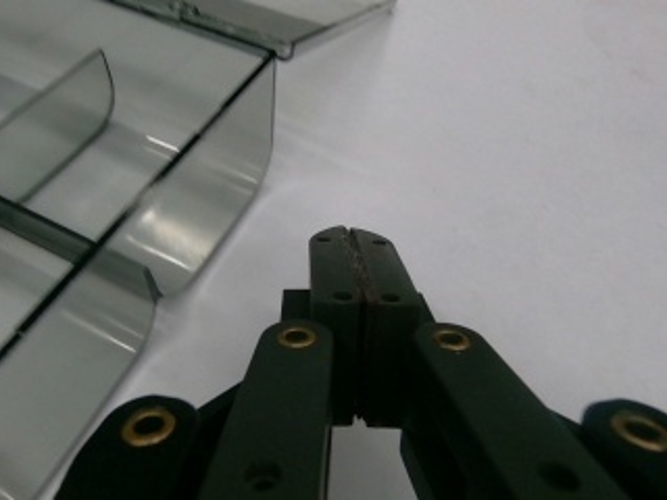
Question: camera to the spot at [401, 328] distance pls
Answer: 7.6 centimeters

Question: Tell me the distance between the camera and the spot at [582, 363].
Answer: 12.6 centimeters

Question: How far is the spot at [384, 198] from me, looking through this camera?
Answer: 15.0 centimeters

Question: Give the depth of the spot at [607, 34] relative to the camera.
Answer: 22.4 centimeters

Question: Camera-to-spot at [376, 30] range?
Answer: 20.5 centimeters

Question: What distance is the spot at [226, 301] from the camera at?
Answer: 12.3 centimeters

